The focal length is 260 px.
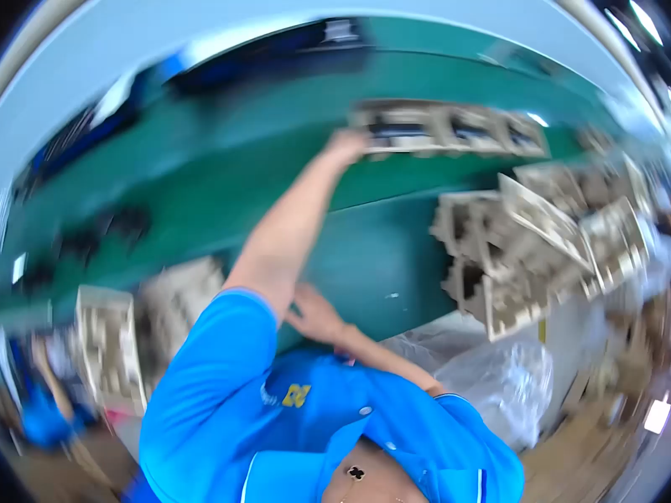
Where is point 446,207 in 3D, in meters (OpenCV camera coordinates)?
(0.252, -0.102, 0.545)

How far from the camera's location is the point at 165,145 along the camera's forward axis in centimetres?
54.9

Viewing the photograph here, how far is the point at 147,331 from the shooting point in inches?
16.27

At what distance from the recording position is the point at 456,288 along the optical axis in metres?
0.556

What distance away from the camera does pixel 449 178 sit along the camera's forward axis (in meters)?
0.743

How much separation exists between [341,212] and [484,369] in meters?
0.639

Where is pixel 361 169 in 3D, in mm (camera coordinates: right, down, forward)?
(71, -229, 692)

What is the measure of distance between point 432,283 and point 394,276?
105mm

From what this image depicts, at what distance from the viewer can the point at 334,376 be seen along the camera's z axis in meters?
0.253

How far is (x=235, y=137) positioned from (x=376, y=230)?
1.576 feet

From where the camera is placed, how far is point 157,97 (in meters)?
0.503

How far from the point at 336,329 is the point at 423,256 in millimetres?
336

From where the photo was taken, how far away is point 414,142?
0.548 metres

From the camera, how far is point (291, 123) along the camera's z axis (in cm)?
73.7

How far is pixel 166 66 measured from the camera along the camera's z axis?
46.1 cm

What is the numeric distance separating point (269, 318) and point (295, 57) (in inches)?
30.31

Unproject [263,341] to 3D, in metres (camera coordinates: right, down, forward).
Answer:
(-0.065, 0.080, 0.214)
